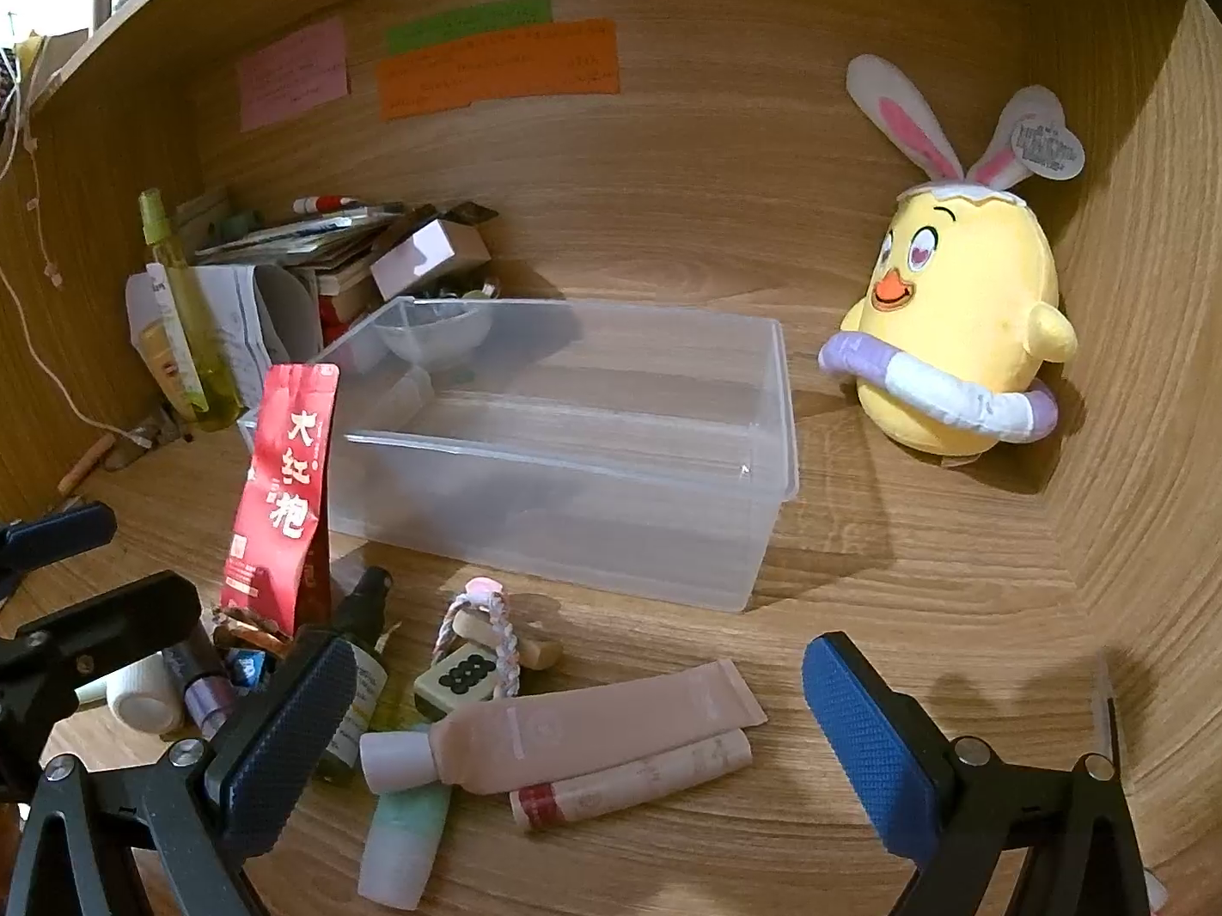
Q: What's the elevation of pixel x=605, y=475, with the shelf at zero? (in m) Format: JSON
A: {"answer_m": 0.070}
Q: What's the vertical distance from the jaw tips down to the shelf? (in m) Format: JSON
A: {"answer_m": 0.077}
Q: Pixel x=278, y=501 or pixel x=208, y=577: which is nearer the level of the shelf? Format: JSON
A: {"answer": "pixel x=208, y=577"}
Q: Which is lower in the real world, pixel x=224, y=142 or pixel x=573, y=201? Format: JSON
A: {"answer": "pixel x=573, y=201"}
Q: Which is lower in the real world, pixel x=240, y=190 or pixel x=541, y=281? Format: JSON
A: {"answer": "pixel x=541, y=281"}
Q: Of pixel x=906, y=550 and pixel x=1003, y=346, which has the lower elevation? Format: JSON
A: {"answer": "pixel x=906, y=550"}
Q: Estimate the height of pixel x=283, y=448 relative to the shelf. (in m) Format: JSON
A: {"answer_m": 0.071}
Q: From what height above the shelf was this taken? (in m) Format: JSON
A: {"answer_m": 0.187}
